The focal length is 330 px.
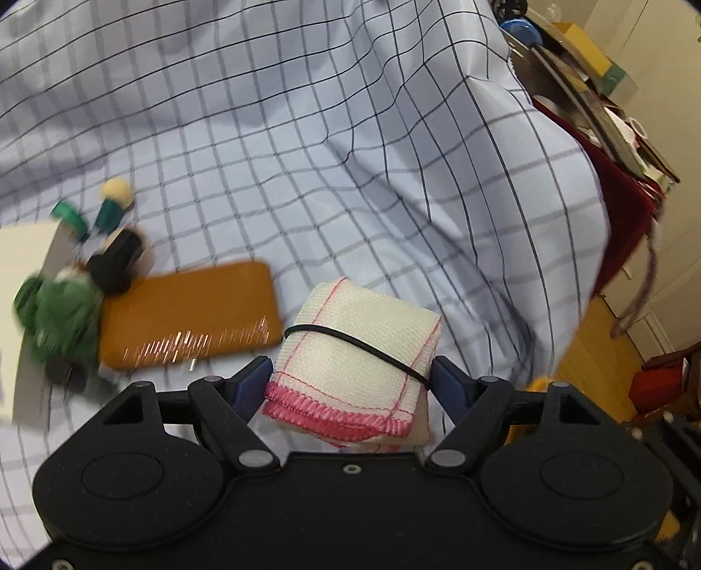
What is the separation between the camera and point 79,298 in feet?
0.57

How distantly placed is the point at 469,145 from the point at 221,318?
0.794ft

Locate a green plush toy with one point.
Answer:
[57, 315]

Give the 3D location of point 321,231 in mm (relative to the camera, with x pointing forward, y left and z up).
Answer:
(302, 30, 51)

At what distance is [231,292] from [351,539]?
22.0cm

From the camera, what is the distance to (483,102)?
0.676 ft

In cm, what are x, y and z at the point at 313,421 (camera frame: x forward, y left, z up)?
(11.7, 1.6, -5.2)

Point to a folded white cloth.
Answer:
[354,376]

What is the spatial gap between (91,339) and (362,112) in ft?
1.15

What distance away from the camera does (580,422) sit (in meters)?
0.07

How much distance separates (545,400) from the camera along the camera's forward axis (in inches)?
3.07

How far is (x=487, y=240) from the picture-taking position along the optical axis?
0.897ft

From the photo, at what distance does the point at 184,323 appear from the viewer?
0.711 feet

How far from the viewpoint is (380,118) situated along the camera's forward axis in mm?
327

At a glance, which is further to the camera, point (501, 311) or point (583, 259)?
point (501, 311)

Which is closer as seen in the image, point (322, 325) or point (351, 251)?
point (322, 325)

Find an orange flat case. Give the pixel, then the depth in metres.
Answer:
(188,315), 0.220 metres

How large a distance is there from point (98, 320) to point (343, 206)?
0.807ft

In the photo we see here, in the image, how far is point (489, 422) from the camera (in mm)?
71

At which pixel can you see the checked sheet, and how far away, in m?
[306, 131], 0.368 m

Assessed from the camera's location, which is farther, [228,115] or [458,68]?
[228,115]
